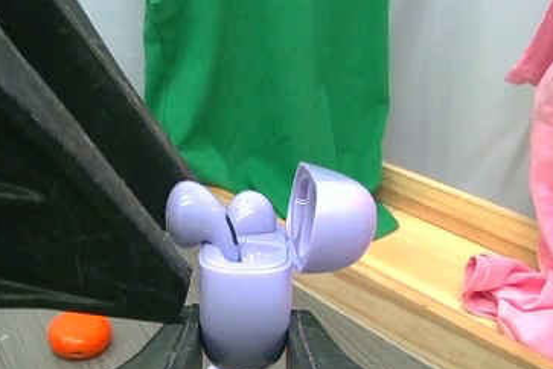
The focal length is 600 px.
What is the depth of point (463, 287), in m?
0.542
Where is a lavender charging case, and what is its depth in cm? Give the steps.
Location: (329, 231)
Opposite edges: (204, 346), (342, 175)
Span in pixels = √((342 − 204)² + (346 − 175)²) = 220 px
Actual span ≈ 4.7 cm
Distance = focal length × actual span / span in pixels = 600 × 4.7 / 220 = 12.8 cm
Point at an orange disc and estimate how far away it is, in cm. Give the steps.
Location: (75, 334)
Opposite edges: (47, 336), (111, 336)
Span in pixels = 111 − 47 = 64 px
Actual span ≈ 4.9 cm
Distance = focal length × actual span / span in pixels = 600 × 4.9 / 64 = 45.9 cm
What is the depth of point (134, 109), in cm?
13.8
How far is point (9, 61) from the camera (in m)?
0.097
